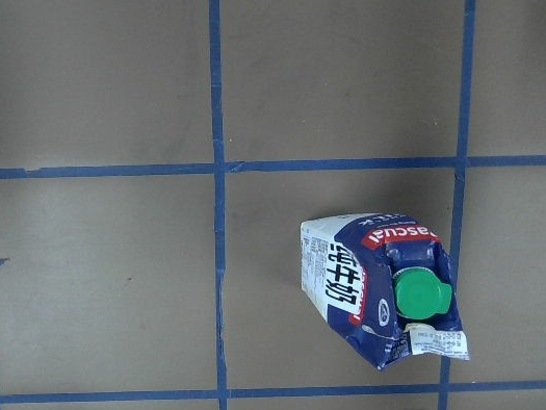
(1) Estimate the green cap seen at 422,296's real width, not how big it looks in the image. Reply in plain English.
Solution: About 1.4 inches, judging by the image.
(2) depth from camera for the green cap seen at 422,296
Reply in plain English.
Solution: Around 11.9 inches.
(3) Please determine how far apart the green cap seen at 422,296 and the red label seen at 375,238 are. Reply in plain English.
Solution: My estimate is 1.9 inches.
